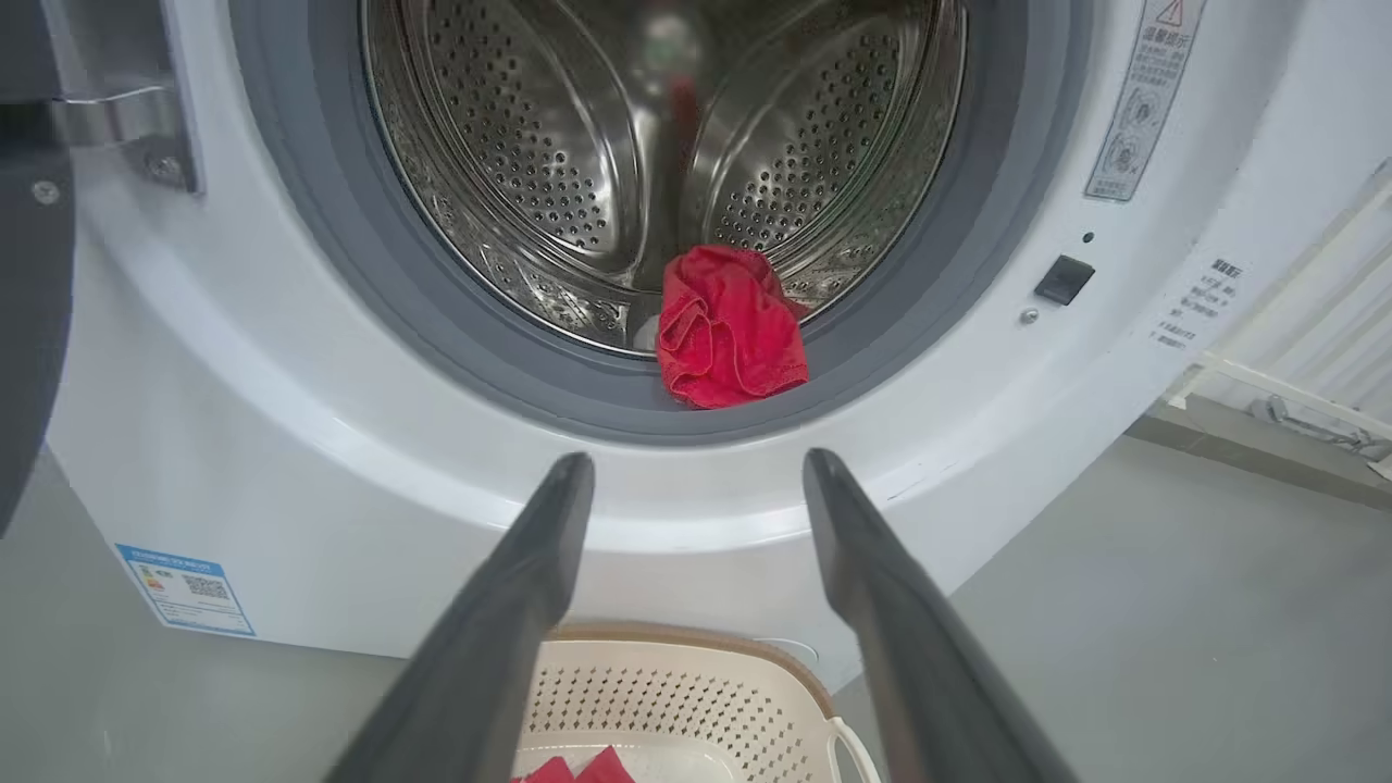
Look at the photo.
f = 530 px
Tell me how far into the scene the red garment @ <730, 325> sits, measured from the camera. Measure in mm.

339 millimeters

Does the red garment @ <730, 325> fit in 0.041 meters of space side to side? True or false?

False

